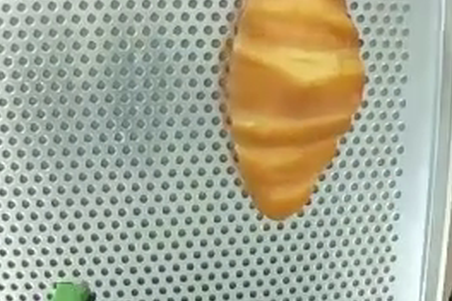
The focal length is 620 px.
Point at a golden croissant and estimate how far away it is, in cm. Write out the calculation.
Position in the image: (293, 91)
Edges: (228, 64), (362, 94)
Size in the image = sqrt((362 - 228)**2 + (94 - 64)**2) = 137 px
Physical size ~ 6.7 cm
Depth = focal length * physical size / size in the image = 620 * 6.7 / 137 = 30.3 cm
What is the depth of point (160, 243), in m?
0.340
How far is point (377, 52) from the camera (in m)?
0.345
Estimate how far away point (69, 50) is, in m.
0.307
